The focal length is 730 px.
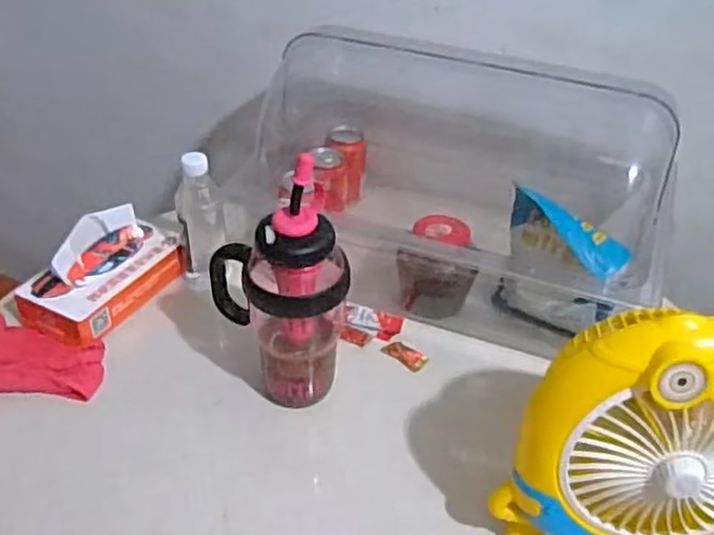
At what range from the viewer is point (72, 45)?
4.476 feet

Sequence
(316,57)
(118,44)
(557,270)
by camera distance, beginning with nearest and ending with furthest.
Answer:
(557,270)
(316,57)
(118,44)

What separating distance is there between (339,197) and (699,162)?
20.06 inches

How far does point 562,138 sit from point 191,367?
1.968 ft

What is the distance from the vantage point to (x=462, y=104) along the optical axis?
1.100m

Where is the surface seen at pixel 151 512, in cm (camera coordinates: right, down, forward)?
(-20.5, 24.5, 72.9)

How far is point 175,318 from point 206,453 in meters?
0.236

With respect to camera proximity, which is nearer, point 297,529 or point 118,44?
point 297,529

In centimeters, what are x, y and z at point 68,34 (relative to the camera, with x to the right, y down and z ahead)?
(-53.3, -43.2, 134.7)

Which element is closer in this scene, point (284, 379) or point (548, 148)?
point (284, 379)

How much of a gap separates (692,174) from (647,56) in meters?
0.192

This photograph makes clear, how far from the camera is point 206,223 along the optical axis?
91.3 cm

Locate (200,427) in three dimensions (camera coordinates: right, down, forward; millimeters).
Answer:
(-176, 180, 817)

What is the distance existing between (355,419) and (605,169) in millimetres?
499

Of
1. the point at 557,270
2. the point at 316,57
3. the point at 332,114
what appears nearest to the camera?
the point at 557,270

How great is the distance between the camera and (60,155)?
4.981 feet

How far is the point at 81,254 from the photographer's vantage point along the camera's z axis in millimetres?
917

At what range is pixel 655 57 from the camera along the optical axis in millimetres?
962

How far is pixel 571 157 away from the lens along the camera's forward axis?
104.9cm

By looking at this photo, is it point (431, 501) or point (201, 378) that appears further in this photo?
point (201, 378)

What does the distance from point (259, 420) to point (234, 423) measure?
0.093 feet

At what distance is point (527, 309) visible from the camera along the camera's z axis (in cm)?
93.5

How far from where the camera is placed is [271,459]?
2.610ft
